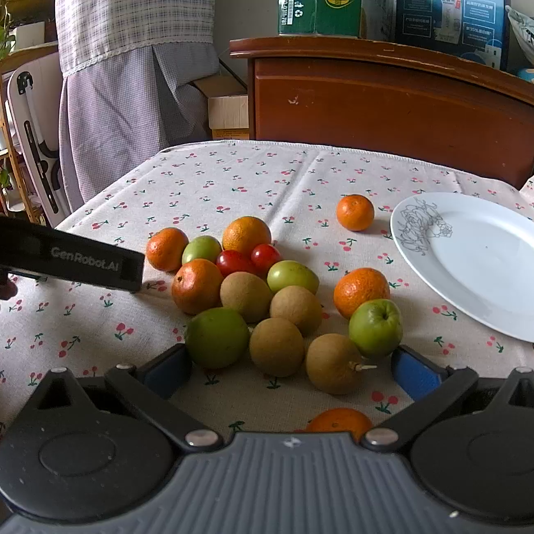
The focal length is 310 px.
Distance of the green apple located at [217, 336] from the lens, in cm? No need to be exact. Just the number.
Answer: 14
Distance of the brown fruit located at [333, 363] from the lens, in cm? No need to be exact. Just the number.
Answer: 13
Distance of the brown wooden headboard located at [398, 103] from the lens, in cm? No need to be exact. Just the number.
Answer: 34
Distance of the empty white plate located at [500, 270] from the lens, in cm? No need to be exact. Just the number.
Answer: 21
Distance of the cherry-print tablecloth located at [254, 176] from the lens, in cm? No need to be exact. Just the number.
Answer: 33
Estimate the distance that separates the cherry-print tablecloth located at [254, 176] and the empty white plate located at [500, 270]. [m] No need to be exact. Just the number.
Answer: 0.27
